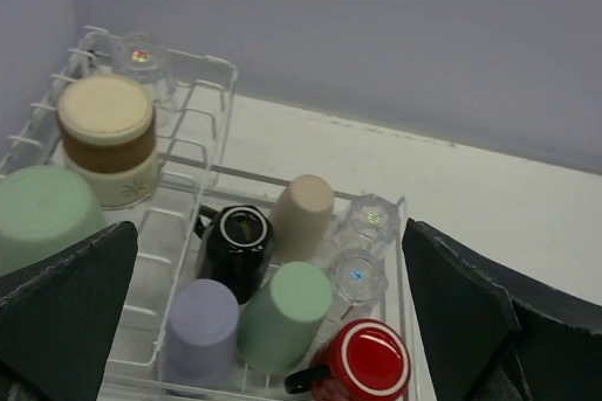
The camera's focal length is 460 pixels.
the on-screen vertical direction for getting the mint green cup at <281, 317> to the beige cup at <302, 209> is up
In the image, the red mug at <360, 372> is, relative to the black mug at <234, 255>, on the right.
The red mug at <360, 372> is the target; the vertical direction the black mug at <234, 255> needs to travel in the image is down.
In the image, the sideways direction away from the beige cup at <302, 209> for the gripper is left.
